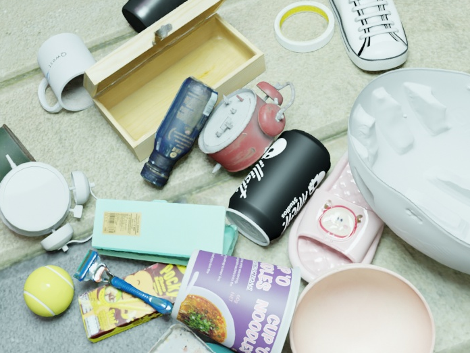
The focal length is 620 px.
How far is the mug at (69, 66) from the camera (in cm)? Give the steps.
Endpoints: (65, 32), (66, 110)
Real span ≈ 12.6 cm
Span in the image = √((66 - 65)² + (110 - 32)²) = 78 px
Distance from the camera = focal length · real span / span in the image = 620 · 12.6 / 78 = 100.2 cm
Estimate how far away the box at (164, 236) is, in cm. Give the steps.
Endpoints: (93, 224), (237, 237)
Real span ≈ 18.7 cm
Span in the image = √((237 - 93)² + (237 - 224)²) = 145 px
Distance from the camera = focal length · real span / span in the image = 620 · 18.7 / 145 = 80.0 cm
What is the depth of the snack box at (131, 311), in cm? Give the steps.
Endpoints: (80, 312), (185, 270)
Real span ≈ 14.7 cm
Span in the image = √((185 - 80)² + (312 - 270)²) = 113 px
Distance from the camera = focal length · real span / span in the image = 620 · 14.7 / 113 = 80.7 cm
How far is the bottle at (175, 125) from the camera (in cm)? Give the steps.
Endpoints: (204, 83), (150, 184)
Real span ≈ 16.2 cm
Span in the image = √((204 - 150)² + (184 - 83)²) = 115 px
Distance from the camera = focal length · real span / span in the image = 620 · 16.2 / 115 = 87.3 cm
